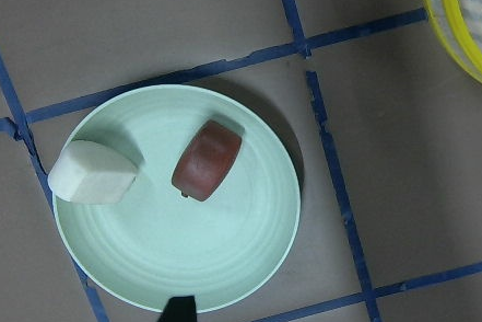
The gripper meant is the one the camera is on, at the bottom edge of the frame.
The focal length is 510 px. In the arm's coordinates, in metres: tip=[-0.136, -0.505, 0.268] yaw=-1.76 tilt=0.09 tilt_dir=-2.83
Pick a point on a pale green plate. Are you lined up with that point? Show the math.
Pale green plate: at (154, 246)
Where the gripper would land: (312, 132)
Error right in the image ≈ -0.139 m
Error up in the image ≈ -0.096 m
Image right, in the arm's axes = (cos(yaw), sin(yaw)) = (cos(-1.76), sin(-1.76)) = (-0.188, -0.982)
Image up, in the arm's axes = (-sin(yaw), cos(yaw)) = (0.982, -0.188)
Move = error right · image right + error up · image up = -0.139 · (-0.188, -0.982) + (-0.096) · (0.982, -0.188) = (-0.068, 0.155) m
Target = tip + move = (-0.136, -0.505) + (-0.068, 0.155) = (-0.204, -0.350) m
Length of the move = √((-0.068)² + 0.155²) = 0.169 m
Lined up (within 0.02 m)? 0.169 ≥ 0.02, so no
